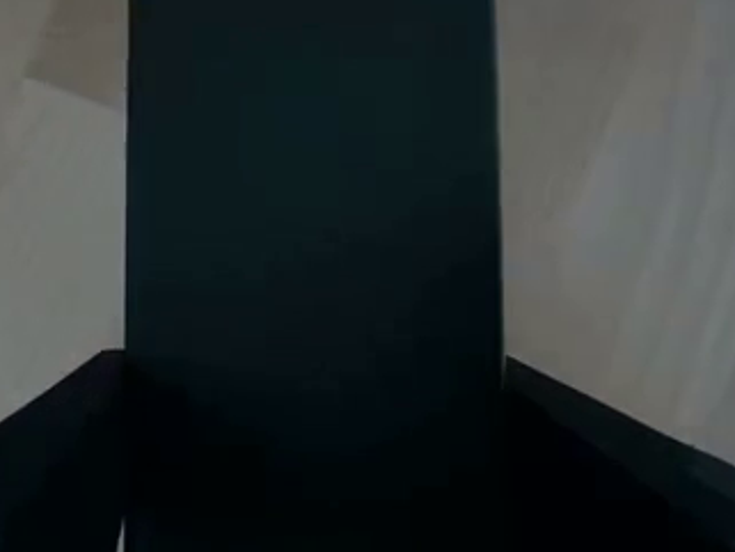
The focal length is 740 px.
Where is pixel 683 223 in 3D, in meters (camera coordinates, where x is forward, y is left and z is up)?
(0.173, -0.066, 0.011)

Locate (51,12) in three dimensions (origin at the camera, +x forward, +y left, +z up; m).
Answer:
(0.168, 0.076, 0.064)

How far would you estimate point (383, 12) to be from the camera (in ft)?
0.30

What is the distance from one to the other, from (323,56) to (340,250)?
2.4cm

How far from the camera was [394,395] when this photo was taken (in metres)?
0.09

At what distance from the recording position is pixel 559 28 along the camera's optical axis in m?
0.17

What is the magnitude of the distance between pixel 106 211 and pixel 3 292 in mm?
31

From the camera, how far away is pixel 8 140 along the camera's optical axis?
0.17 meters

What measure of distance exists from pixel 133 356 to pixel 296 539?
3.0cm

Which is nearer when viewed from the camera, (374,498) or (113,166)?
(374,498)

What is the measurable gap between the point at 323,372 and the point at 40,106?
11.8cm

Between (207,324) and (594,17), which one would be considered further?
(594,17)

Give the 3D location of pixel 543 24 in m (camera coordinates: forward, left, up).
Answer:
(0.174, -0.038, 0.056)

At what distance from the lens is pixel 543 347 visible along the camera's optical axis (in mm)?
171

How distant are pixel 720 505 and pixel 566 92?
0.12m

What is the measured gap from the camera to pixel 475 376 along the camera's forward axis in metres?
0.09

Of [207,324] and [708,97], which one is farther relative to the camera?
[708,97]

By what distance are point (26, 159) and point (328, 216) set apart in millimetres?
109

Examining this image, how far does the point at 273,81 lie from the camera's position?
3.62 inches

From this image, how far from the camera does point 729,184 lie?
0.17 meters

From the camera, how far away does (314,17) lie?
9.3 cm
